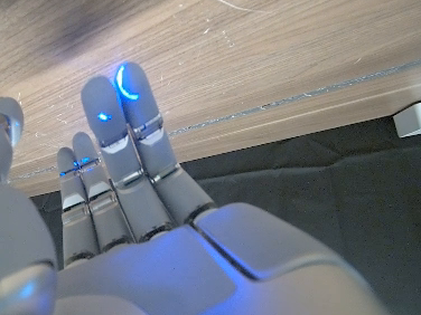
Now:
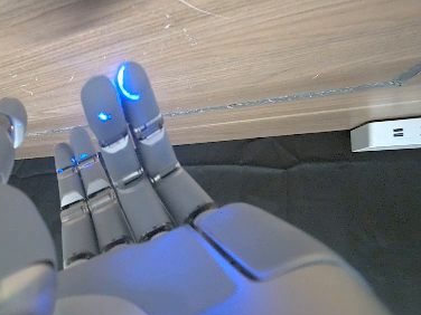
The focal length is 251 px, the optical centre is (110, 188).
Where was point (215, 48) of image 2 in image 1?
[253, 47]
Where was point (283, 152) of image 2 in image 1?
[320, 149]
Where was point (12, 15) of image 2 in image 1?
[57, 44]
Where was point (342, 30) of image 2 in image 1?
[390, 5]
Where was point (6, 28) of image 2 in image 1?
[50, 58]
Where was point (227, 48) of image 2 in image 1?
[265, 44]
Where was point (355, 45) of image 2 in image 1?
[404, 19]
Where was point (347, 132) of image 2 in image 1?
[389, 118]
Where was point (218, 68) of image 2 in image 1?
[254, 68]
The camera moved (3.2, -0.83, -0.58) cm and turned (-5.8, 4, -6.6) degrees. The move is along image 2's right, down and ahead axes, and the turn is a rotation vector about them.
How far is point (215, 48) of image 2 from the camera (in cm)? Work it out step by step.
In image 1: (253, 47)
Lens distortion: small, but non-square pixels can throw off triangulation
Depth by eye ≈ 23.3 cm
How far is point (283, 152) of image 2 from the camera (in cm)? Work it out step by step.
In image 1: (320, 149)
Lens distortion: small
Without the rotation = (320, 149) rotated by (5.8, -4, 6.6) degrees = (299, 148)
Disparity in x = 299 − 283 = 16 px
Pixels from centre = 299 − 110 = 189 px
Depth = (focal length × move right − pixels from centre × move ahead) / disparity = (251 × 3.2 − 189 × (-0.58)) / 16 = (803.2 − (-109.62)) / 16 = 912.82 / 16 = 57.1 cm
